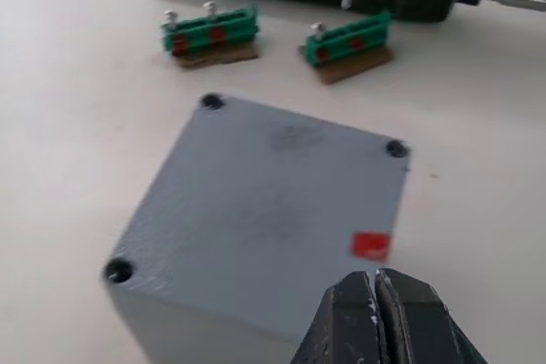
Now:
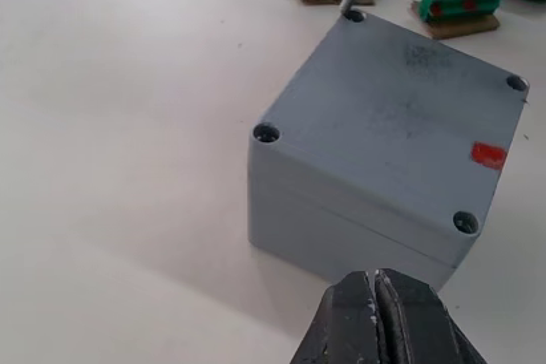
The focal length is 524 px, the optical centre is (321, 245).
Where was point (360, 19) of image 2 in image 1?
[220, 104]
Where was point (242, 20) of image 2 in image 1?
[119, 101]
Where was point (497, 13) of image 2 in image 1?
[389, 44]
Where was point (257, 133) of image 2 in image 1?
[109, 271]
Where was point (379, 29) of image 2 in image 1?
[241, 113]
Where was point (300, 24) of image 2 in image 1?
[182, 92]
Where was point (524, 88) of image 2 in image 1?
[405, 153]
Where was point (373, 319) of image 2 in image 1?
on the gripper
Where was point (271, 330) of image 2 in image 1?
out of view
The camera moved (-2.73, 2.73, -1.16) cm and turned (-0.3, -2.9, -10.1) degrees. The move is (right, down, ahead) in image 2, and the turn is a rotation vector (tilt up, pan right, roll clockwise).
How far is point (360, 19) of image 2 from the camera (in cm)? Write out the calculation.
In image 1: (220, 104)
Lens distortion: small
Corrected for the turn = (220, 104) rotated by (0.3, 2.9, 10.1) degrees = (273, 89)
Disparity in x = 273 - 360 = -87 px
Pixels from centre = 273 - 321 = -48 px
Depth = (focal length · move right - pixels from centre · move ahead) / disparity = (524 · (-2.73) - (-48) · (-1.16)) / (-87) = (-1430.52 - 55.68) / (-87) = -1486.2 / (-87) = 17.1 cm
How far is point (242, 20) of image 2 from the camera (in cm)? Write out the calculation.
In image 1: (119, 101)
Lens distortion: small
Corrected for the turn = (119, 101) rotated by (0.3, 2.9, 10.1) degrees = (176, 70)
Disparity in x = 176 - 242 = -66 px
Pixels from centre = 176 - 321 = -145 px
Depth = (focal length · move right - pixels from centre · move ahead) / disparity = (524 · (-2.73) - (-145) · (-1.16)) / (-66) = (-1430.52 - 168.2) / (-66) = -1598.72 / (-66) = 24.2 cm
